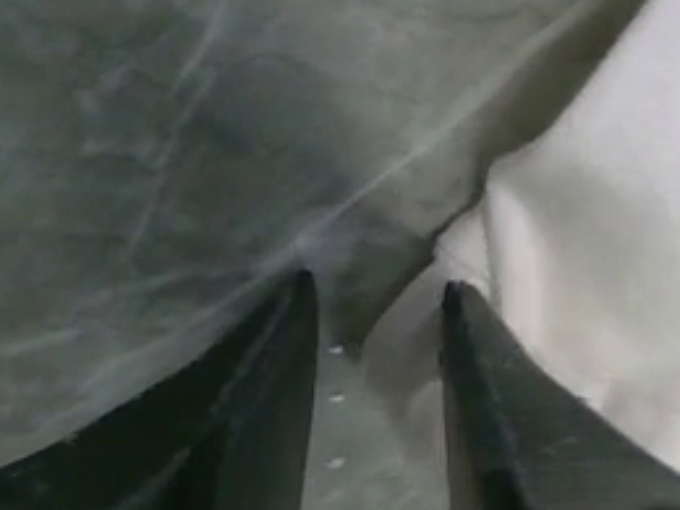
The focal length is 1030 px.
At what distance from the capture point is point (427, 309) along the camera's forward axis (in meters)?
0.160

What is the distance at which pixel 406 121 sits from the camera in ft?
0.464

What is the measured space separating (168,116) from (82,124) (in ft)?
0.034

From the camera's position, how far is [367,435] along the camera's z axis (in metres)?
0.178

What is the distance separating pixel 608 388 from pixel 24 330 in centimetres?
8.6

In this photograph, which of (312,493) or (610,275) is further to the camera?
(312,493)

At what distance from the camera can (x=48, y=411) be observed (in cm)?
14.9

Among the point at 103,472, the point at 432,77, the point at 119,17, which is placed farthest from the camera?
the point at 432,77

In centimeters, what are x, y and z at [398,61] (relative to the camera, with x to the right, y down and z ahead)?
(0.8, -2.6, 13.5)

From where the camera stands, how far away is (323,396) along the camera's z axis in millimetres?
168

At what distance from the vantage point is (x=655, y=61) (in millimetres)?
128

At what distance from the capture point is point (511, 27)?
0.452 ft

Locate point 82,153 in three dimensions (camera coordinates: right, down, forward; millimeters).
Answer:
(-31, -13, 127)

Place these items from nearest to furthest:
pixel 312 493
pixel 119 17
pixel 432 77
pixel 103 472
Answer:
pixel 103 472 → pixel 119 17 → pixel 432 77 → pixel 312 493

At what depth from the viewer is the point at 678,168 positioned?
13.6 cm

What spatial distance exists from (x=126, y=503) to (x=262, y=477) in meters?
0.040

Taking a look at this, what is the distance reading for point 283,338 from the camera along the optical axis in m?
0.125

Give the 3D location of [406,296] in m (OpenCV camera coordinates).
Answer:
(0.011, 0.006, 0.161)

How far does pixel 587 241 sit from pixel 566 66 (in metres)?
0.026

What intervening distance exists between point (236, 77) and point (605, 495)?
0.074 metres

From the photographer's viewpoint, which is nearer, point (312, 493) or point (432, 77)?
point (432, 77)

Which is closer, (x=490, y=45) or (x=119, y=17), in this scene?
(x=119, y=17)
